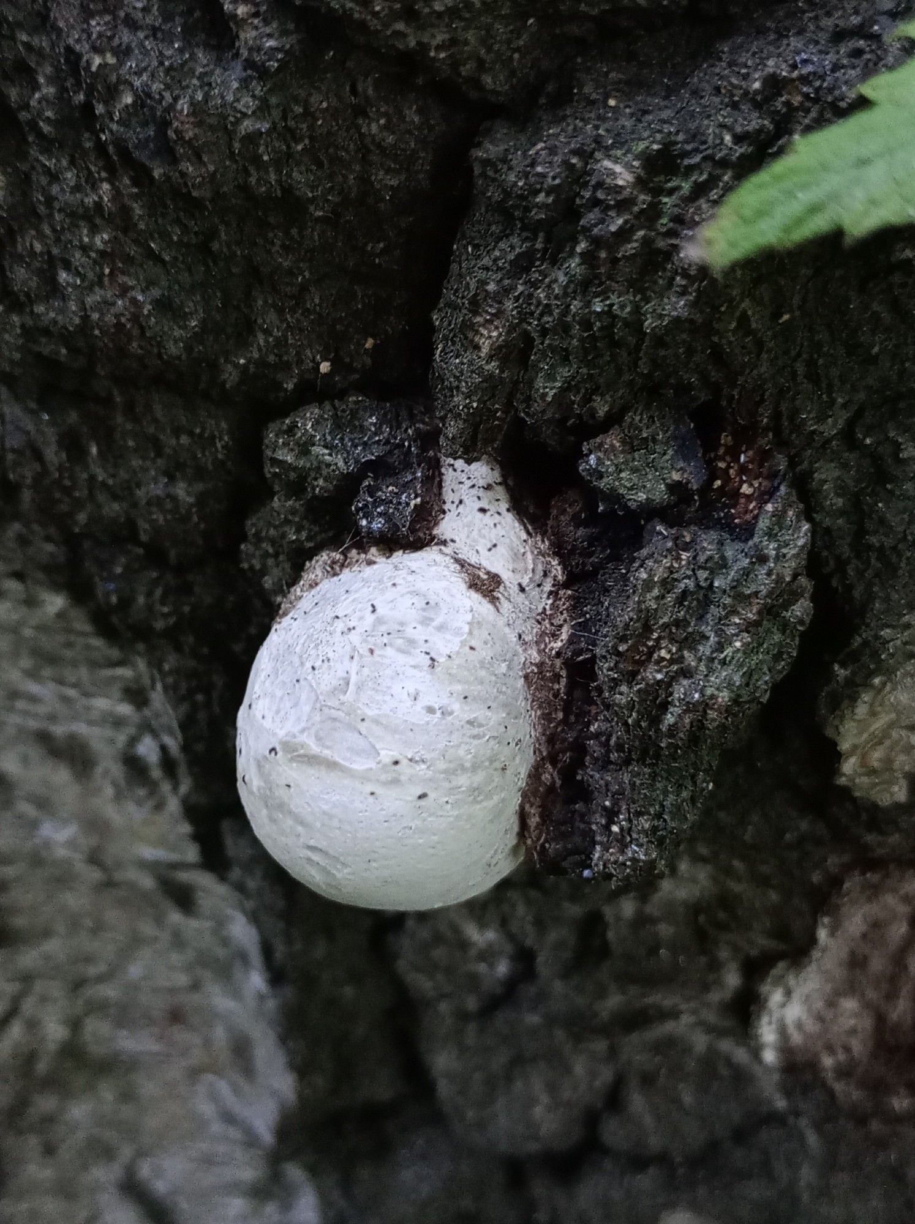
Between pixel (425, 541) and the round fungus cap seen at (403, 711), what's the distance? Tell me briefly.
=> approx 1.1 inches
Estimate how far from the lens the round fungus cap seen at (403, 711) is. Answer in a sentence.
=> I'd estimate 6.4 inches.
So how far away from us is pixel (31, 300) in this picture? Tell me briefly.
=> About 7.3 inches from the camera.
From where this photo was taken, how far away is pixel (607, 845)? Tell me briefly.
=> About 6.7 inches.
